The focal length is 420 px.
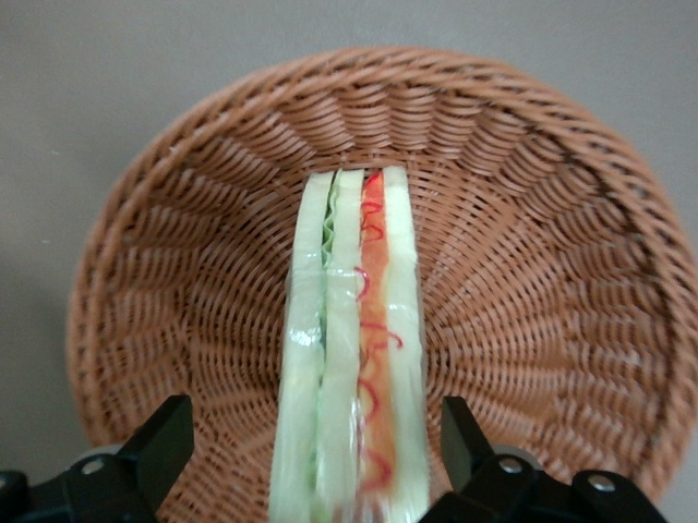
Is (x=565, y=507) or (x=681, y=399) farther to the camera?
(x=681, y=399)

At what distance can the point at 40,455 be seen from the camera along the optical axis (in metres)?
0.268

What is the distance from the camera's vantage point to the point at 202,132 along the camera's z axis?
6.92 inches

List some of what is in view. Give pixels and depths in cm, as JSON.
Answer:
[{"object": "basket", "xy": [545, 217], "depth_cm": 21.3}, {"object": "sandwich", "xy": [349, 349], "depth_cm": 14.8}]

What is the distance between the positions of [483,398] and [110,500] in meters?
0.200

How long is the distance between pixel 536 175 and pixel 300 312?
0.415 feet

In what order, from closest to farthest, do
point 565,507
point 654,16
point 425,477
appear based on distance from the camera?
point 565,507
point 425,477
point 654,16

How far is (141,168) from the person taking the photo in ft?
0.584

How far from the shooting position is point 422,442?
0.140m

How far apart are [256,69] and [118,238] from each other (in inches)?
4.35

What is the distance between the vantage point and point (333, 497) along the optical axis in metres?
0.129

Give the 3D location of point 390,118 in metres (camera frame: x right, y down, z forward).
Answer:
(0.018, -0.068, 0.194)

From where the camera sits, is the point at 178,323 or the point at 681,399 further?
the point at 178,323

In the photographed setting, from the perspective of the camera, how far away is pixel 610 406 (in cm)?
21.7

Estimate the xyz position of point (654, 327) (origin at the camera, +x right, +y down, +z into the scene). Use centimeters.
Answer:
(13.9, 2.8, 19.3)

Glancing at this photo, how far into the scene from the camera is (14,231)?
0.239 meters

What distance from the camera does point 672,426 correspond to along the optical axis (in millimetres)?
194

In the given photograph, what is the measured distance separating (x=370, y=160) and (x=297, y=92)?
0.055 metres
